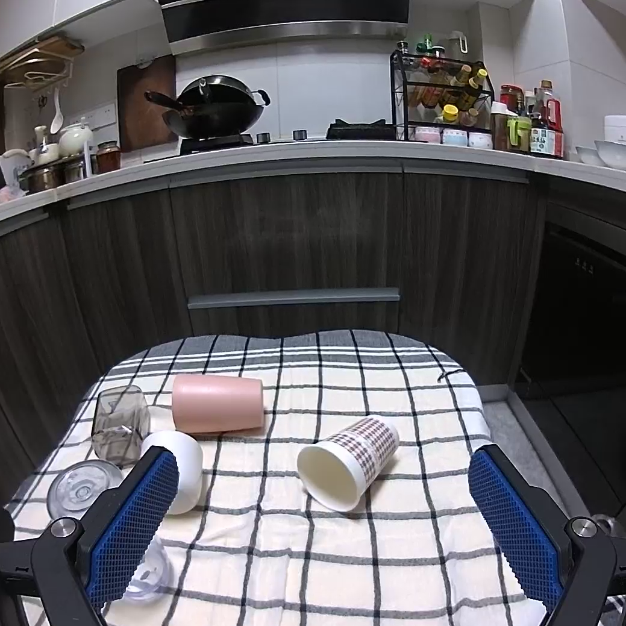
Q: Which of these two is further from the camera: the paper cup at pixel (339, 468), the spice rack at pixel (409, 79)?
A: The farther one is the spice rack.
Q: Need the paper cup at pixel (339, 468)'s length. I need it in millimeters.
A: It measures roughly 101 millimeters.
Q: Give me the range from the camera to the cloth at pixel (292, 607). I need it in millimeters.
A: 241 millimeters or so.
